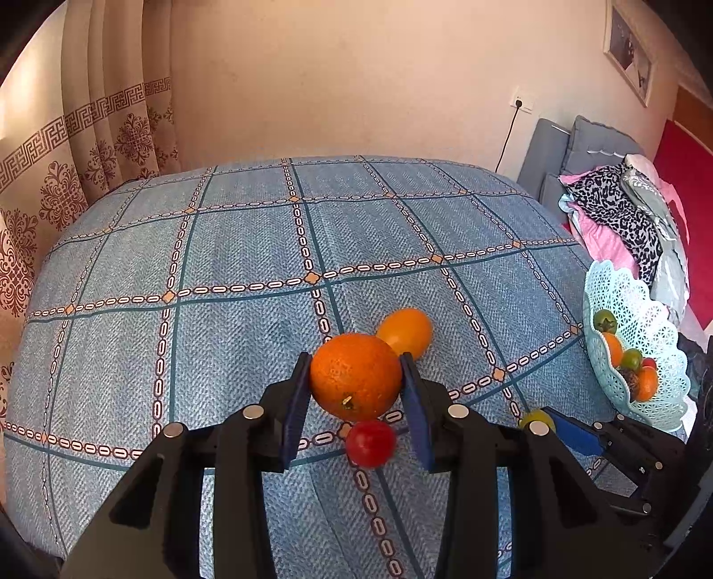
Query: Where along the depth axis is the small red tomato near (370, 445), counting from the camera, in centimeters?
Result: 13.0 centimeters
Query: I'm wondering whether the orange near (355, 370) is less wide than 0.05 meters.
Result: yes
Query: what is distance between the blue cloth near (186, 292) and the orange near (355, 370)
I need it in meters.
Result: 0.171 meters
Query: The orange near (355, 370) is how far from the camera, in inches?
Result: 3.8 inches
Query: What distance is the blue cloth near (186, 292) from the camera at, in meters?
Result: 0.195 meters
